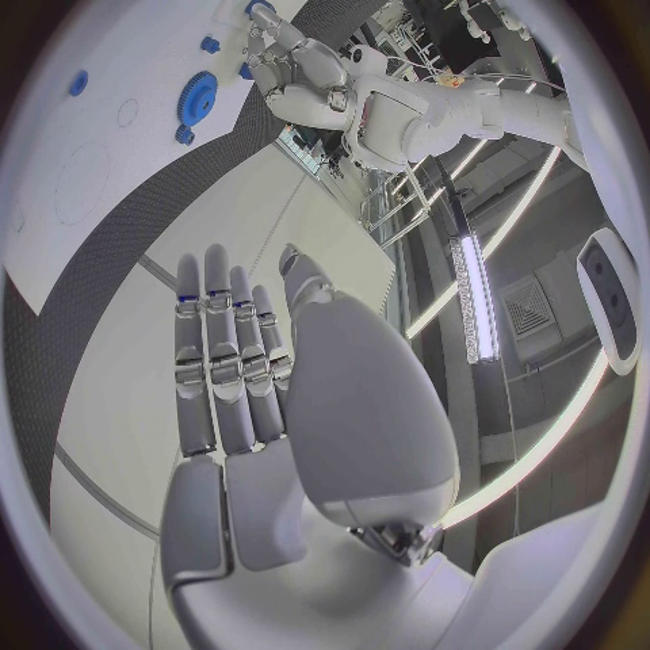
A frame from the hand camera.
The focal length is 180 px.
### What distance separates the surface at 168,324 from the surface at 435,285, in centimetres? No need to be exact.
309

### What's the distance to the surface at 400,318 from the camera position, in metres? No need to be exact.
2.49

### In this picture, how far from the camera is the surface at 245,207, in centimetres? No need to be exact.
104

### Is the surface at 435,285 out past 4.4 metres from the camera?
no

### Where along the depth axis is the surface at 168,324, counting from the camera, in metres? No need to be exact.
0.81

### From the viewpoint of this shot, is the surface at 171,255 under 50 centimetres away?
no

